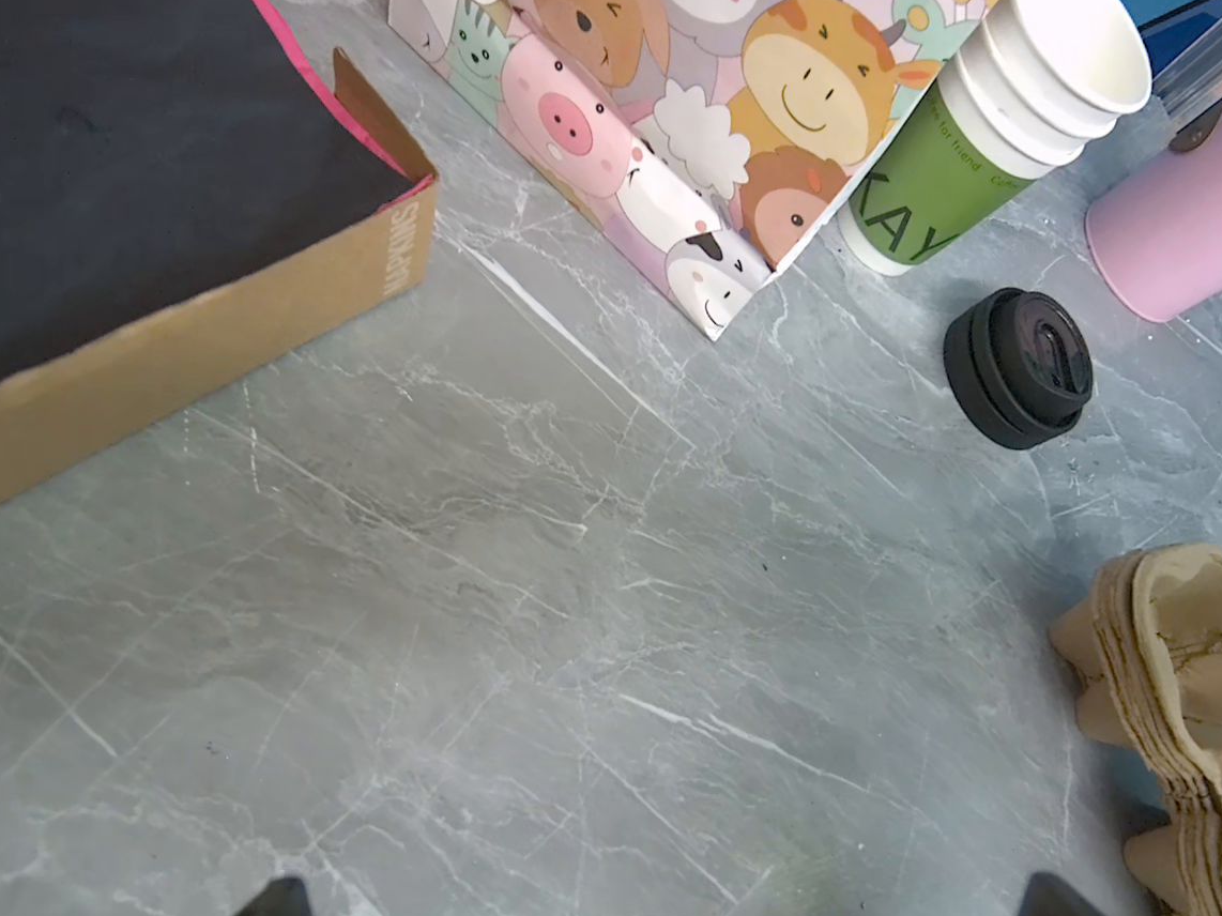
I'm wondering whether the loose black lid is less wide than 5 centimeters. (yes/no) No.
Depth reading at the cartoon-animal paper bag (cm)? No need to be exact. 26
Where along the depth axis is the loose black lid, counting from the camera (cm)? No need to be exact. 40
